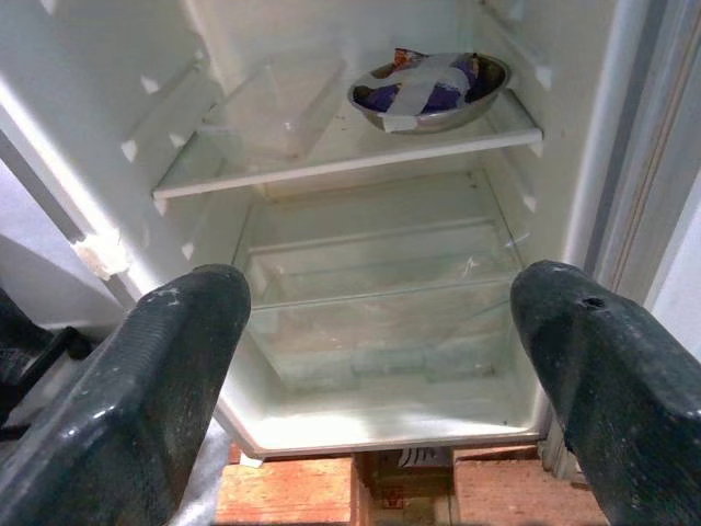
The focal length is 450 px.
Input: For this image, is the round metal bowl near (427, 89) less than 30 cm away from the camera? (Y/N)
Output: N
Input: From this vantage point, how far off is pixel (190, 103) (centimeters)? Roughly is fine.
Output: Estimated at 54 cm.
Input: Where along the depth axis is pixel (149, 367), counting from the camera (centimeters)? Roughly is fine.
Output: About 6 cm.
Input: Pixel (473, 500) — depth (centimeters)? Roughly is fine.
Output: Approximately 60 cm.
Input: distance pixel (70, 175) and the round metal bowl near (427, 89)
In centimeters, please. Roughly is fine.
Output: I get 32 cm.
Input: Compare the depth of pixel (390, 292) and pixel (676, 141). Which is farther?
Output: Pixel (390, 292), it's more distant.
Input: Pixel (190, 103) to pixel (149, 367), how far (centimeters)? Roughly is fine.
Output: That's roughly 55 cm.
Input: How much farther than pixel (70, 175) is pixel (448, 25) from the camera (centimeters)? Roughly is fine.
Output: Approximately 21 cm.
